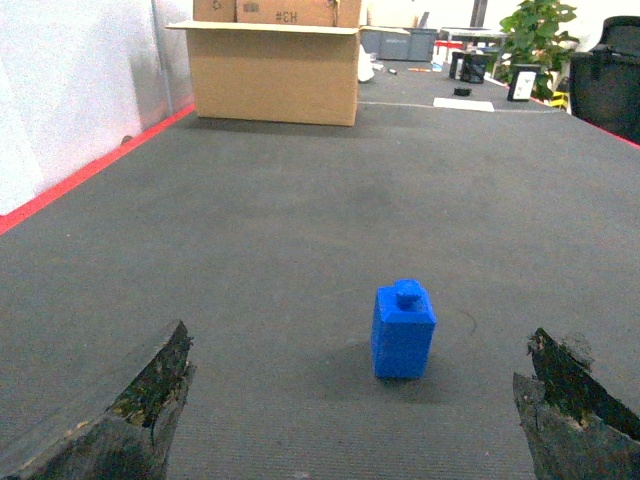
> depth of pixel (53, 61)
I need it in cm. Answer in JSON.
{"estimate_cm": 72.0}
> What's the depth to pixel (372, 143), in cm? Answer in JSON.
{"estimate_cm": 101.5}
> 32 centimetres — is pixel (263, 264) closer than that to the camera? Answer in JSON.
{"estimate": false}
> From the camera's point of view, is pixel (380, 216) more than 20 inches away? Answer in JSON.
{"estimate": true}
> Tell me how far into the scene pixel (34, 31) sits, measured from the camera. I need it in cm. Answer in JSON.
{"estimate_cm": 67.6}
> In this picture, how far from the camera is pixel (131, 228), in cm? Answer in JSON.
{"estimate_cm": 60.0}
